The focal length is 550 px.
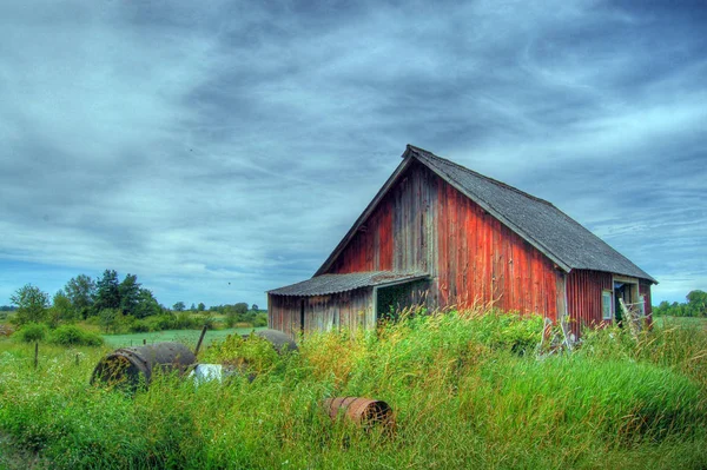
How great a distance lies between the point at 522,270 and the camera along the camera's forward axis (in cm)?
1620

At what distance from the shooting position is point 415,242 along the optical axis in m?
19.1

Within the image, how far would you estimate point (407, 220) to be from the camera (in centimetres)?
1945

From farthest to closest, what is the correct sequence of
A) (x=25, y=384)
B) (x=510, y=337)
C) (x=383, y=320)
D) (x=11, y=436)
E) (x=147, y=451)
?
(x=383, y=320) > (x=510, y=337) > (x=25, y=384) > (x=11, y=436) > (x=147, y=451)

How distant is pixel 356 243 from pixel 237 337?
10166mm

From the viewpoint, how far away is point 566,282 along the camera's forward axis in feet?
50.5

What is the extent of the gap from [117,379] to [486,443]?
7132mm

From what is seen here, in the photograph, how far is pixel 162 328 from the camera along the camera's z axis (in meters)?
40.4

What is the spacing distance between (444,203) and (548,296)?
4.61 metres

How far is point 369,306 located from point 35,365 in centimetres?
903

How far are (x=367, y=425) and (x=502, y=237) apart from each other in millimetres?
10966

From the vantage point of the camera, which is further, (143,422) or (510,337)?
(510,337)

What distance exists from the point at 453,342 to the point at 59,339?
2269 cm

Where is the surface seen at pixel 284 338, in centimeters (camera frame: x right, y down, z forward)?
(-150, 226, 1205)

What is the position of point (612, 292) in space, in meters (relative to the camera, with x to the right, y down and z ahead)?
(8.97, 2.00, 19.20)

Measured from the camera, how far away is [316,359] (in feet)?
35.5

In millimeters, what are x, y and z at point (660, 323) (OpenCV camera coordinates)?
(7097, 2043, 12797)

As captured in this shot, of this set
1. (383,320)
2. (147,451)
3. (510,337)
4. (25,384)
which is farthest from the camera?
(383,320)

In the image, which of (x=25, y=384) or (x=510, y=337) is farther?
(x=510, y=337)

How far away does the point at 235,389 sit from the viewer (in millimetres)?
8844

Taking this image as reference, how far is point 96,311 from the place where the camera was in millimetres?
41062

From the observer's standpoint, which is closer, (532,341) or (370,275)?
(532,341)

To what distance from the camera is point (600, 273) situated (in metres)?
18.0
